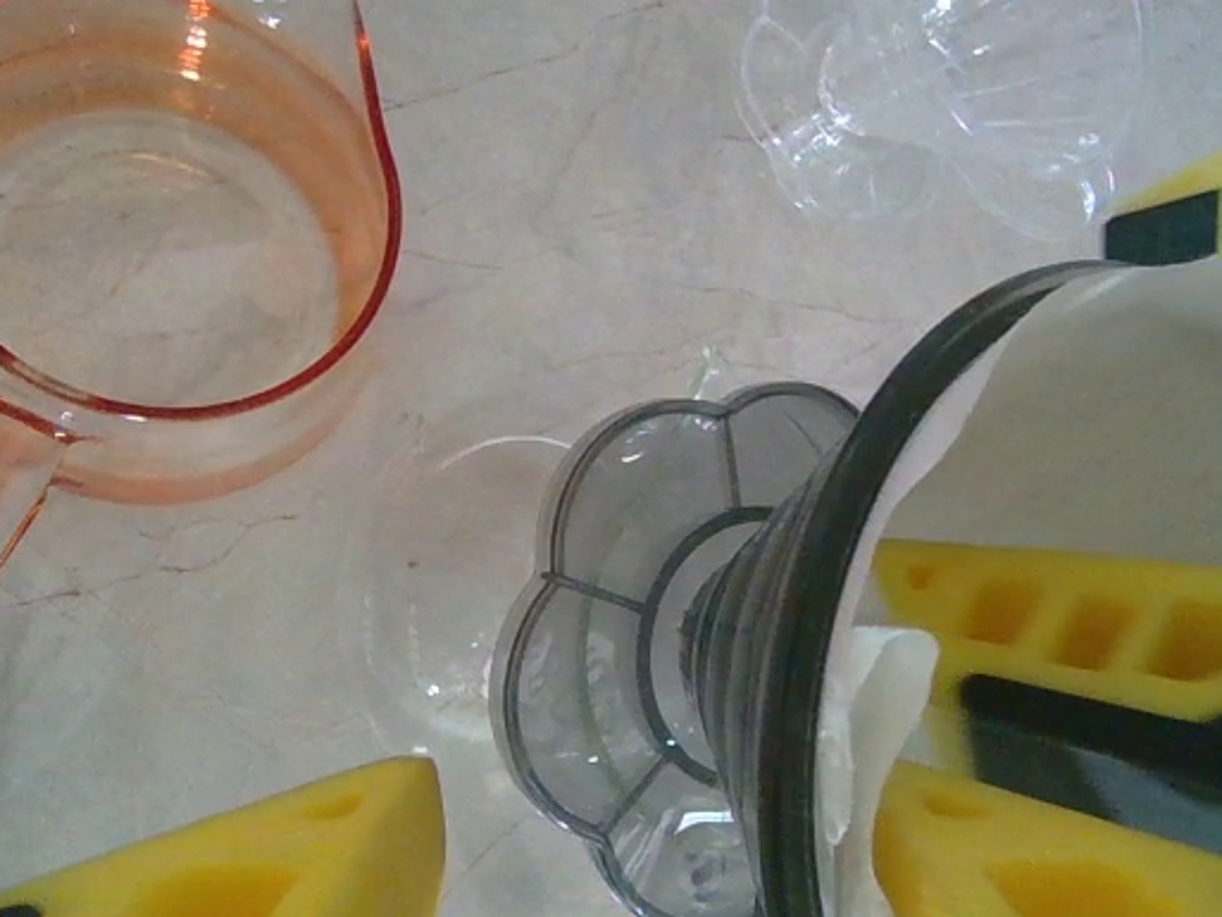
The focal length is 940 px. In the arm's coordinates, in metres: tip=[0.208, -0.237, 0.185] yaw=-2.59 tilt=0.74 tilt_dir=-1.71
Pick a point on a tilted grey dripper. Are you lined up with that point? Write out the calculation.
Tilted grey dripper: at (646, 689)
Spot straight below the gripper: (639, 807)
Gap right in the picture ≈ 0.032 m
Gap up in the picture ≈ 0.003 m
Picture right, in the arm's axes = (cos(yaw), sin(yaw)) = (cos(-2.59), sin(-2.59)) = (-0.852, -0.524)
Picture up, in the arm's axes = (-sin(yaw), cos(yaw)) = (0.524, -0.852)
Move = gap right * picture right + gap up * picture up = 0.032 * (-0.852, -0.524) + 0.003 * (0.524, -0.852) = (-0.026, -0.019) m
Goal = tip + move = (0.208, -0.237) + (-0.026, -0.019) = (0.182, -0.256) m
Distance to move = sqrt((-0.026)^2 + (-0.019)^2) = 0.032 m
Lined up (within 0.02 m)? 0.032 >= 0.02, so no
